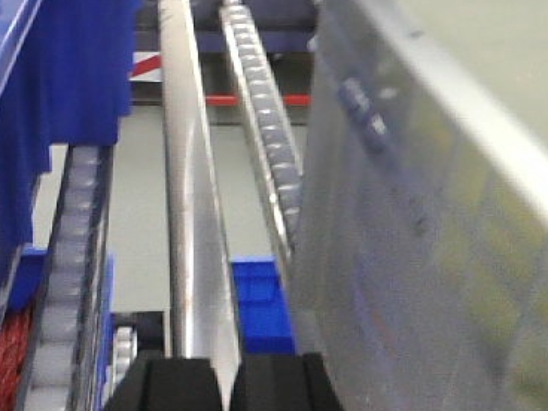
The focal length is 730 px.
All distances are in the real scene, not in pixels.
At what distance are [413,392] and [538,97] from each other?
0.721ft

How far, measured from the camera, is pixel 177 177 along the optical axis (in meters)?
0.54

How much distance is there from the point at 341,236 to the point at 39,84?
30.1 cm

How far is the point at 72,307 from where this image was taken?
458 millimetres

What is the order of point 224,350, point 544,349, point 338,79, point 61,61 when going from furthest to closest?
point 61,61, point 224,350, point 338,79, point 544,349

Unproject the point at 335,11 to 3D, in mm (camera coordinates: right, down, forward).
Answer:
(26, -84, 322)

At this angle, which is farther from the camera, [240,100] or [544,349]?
[240,100]

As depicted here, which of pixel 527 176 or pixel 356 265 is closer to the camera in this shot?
pixel 527 176

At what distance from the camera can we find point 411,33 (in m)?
0.25

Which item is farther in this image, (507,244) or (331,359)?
(331,359)

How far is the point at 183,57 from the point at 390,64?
565 millimetres

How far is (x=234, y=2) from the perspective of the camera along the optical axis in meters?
1.20

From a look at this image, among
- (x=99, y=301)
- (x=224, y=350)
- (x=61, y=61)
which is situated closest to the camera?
(x=224, y=350)

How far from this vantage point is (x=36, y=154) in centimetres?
55.3

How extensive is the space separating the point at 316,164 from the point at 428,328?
16.5 cm

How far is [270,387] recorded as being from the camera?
4.10 inches

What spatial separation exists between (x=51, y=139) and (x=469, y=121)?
19.03 inches

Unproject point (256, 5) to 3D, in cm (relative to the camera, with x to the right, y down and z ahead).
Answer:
(-3.0, -33.8, 124.9)

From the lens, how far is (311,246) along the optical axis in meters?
0.43

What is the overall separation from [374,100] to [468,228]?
0.09m

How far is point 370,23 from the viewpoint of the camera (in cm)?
27.4

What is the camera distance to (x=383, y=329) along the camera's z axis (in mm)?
303

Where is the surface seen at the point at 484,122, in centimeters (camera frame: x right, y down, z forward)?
(5.4, -2.1, 19.5)
